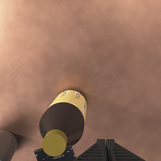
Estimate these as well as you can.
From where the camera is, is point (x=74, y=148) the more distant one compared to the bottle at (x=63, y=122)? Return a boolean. true
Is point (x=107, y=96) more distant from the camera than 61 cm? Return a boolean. false
